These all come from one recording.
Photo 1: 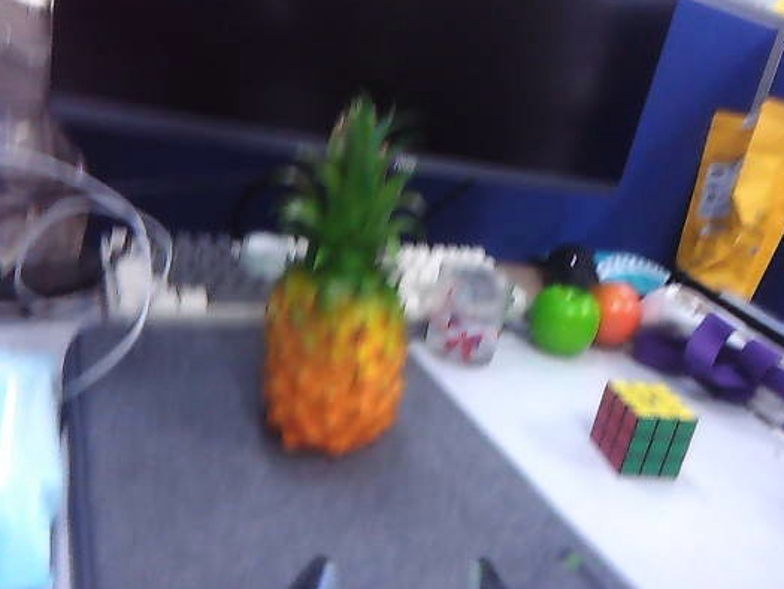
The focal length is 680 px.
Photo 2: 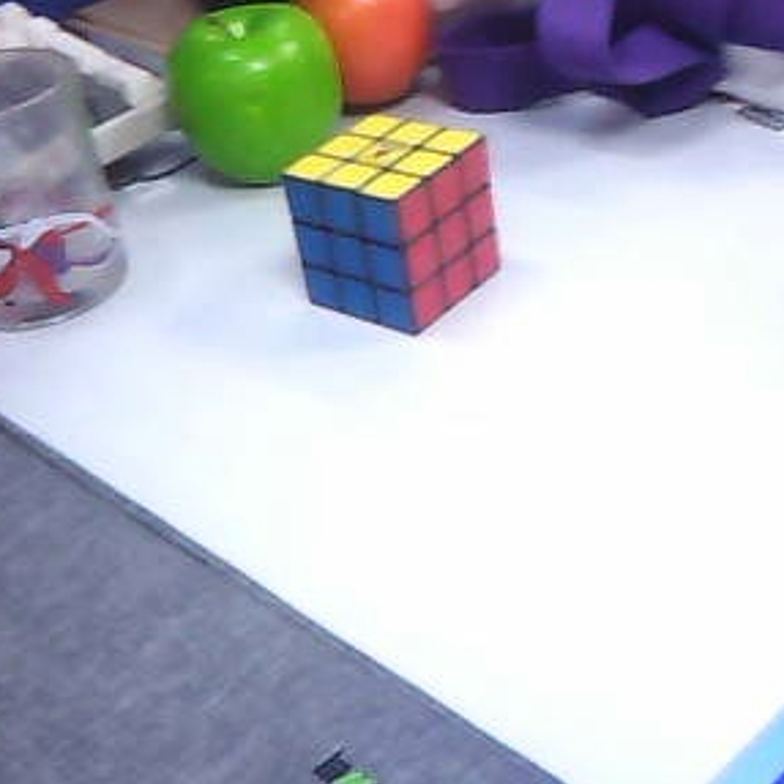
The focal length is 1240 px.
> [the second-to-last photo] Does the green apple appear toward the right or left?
right
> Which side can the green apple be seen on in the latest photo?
left
